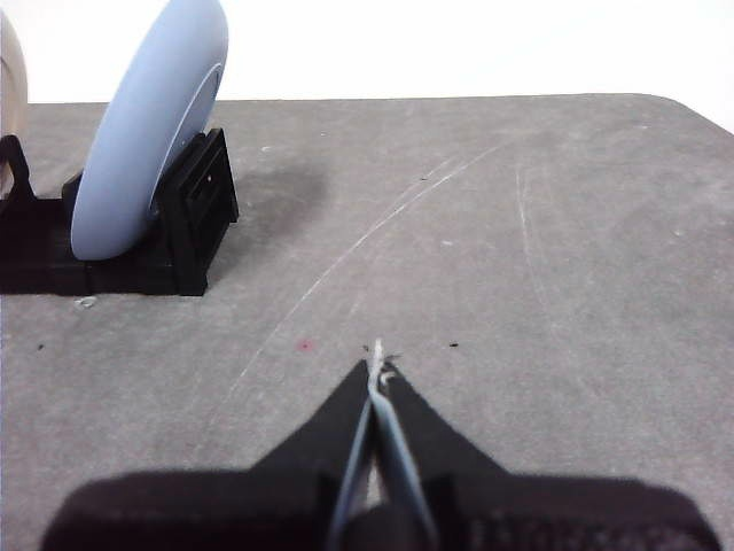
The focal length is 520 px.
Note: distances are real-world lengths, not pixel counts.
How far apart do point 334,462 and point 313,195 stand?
0.418m

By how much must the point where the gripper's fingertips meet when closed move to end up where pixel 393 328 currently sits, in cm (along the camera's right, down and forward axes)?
(1.1, 0.9, 19.0)

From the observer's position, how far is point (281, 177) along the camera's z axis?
0.518m

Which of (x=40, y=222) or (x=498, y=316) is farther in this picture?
(x=40, y=222)

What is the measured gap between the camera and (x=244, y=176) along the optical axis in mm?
519

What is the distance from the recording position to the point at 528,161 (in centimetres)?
54.3

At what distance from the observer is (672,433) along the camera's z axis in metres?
0.256

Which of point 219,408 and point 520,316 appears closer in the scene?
point 219,408

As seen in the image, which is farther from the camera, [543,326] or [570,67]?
[570,67]

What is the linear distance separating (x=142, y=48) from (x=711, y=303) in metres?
0.370

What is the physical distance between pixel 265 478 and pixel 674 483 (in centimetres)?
24.1

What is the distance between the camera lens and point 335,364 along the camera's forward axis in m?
0.299

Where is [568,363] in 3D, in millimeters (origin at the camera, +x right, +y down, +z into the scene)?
(110, 51, 297)

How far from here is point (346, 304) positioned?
0.345 m

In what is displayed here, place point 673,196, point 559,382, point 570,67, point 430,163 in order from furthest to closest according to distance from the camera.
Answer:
1. point 570,67
2. point 430,163
3. point 673,196
4. point 559,382

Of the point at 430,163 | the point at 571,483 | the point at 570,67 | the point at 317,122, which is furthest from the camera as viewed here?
the point at 570,67

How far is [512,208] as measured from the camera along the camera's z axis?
1.492 feet

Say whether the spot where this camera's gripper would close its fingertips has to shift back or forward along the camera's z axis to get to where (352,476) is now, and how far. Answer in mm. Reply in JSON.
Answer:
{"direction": "back", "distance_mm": 43}

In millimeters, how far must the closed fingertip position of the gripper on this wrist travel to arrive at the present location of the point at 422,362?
169

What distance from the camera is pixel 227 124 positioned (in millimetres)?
648

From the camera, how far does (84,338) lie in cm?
31.9

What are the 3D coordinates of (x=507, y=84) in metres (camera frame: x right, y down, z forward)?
(0.181, -0.261, 0.714)

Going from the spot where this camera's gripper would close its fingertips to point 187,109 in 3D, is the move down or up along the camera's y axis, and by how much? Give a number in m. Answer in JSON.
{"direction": "up", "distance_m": 0.120}

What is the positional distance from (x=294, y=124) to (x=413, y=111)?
15.9 centimetres

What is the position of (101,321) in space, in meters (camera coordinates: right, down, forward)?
(-0.175, 0.031, 0.332)

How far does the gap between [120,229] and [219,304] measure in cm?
7.7

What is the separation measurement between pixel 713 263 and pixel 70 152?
62.9 cm
